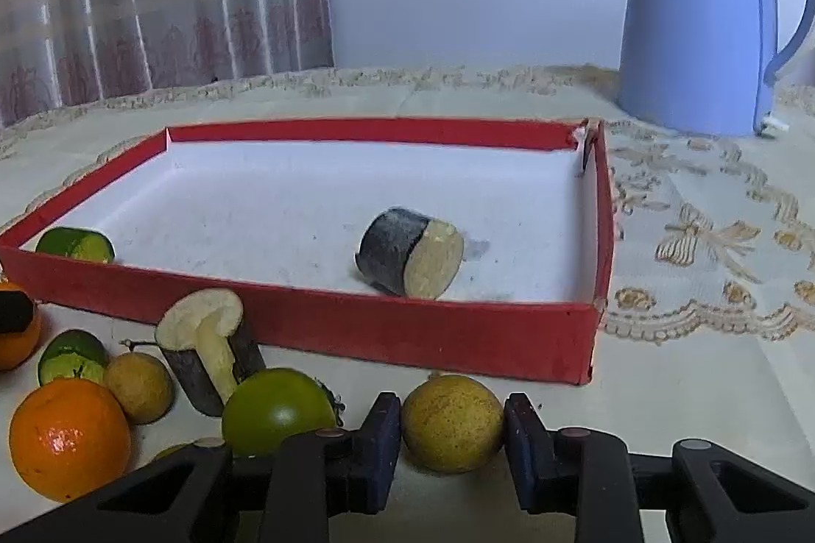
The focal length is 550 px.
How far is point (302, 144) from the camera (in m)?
0.367
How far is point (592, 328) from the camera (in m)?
0.176
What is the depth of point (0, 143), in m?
0.553
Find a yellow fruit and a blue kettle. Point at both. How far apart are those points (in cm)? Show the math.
Yellow fruit: pixel (454, 421), depth ~ 13.1 cm
Blue kettle: pixel (699, 62), depth ~ 41.2 cm
Difference in the image plane ~ 30.3 cm
Depth difference = 41.2 - 13.1 = 28.1 cm
Distance = sqrt(difference in the image plane**2 + depth difference**2) = sqrt(30.3**2 + 28.1**2) = 41.3 cm
